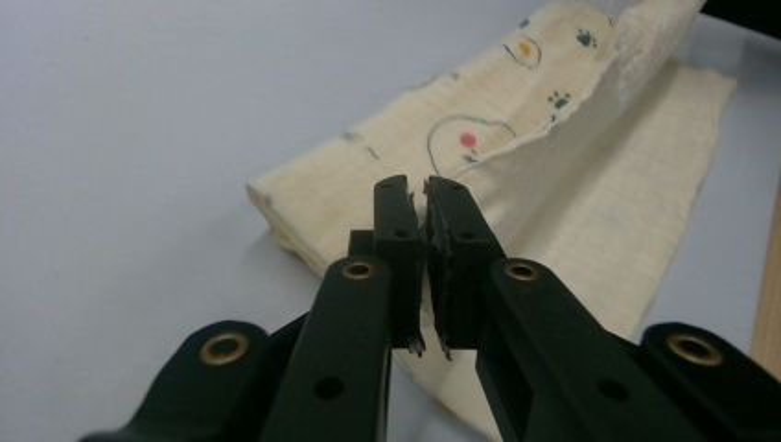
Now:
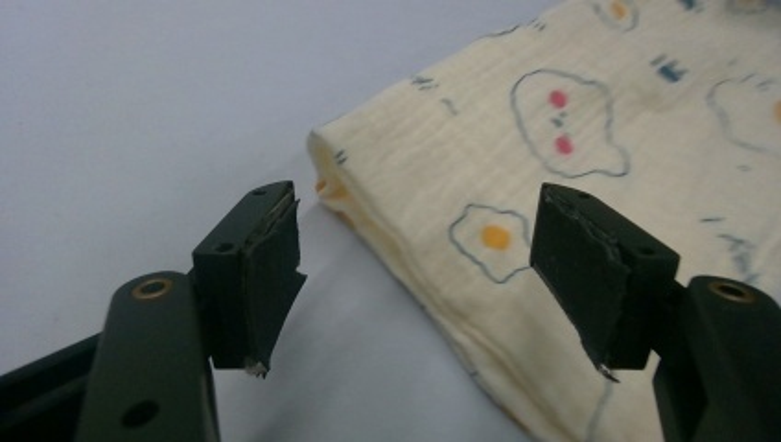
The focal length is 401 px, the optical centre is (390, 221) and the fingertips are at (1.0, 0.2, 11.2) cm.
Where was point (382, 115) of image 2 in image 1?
[307, 165]
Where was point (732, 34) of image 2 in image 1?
[617, 65]
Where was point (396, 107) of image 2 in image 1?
[323, 158]
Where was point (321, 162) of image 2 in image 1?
[261, 209]
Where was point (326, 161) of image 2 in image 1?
[263, 206]
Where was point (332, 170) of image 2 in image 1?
[268, 213]
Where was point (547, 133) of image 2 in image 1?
[457, 168]
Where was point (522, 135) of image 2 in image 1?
[434, 171]
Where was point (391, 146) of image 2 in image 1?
[317, 188]
